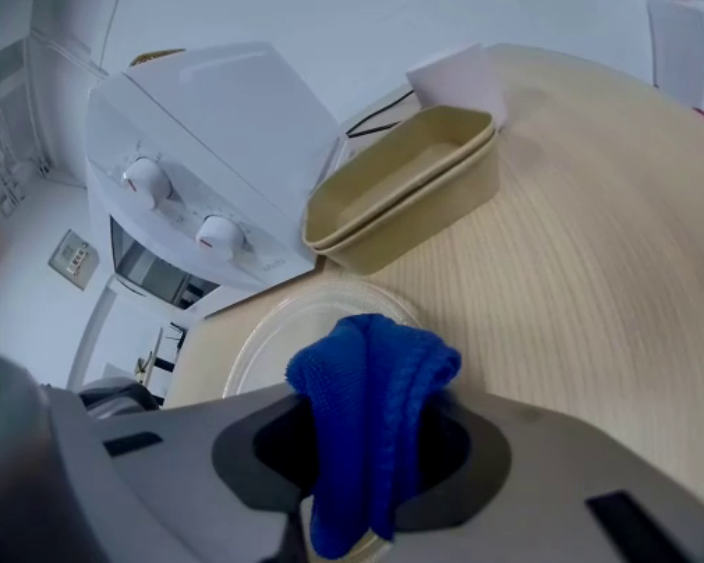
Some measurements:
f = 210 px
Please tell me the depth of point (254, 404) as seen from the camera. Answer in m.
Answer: It's roughly 0.073 m from the lens.
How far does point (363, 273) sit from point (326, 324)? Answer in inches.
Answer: Straight line: 2.1 in.
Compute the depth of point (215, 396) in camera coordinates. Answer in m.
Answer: 0.246 m.
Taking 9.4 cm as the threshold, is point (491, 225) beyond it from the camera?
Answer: Yes
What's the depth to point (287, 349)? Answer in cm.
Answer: Point (287, 349) sits about 19.3 cm away.
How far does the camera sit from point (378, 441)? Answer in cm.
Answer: About 7.2 cm.
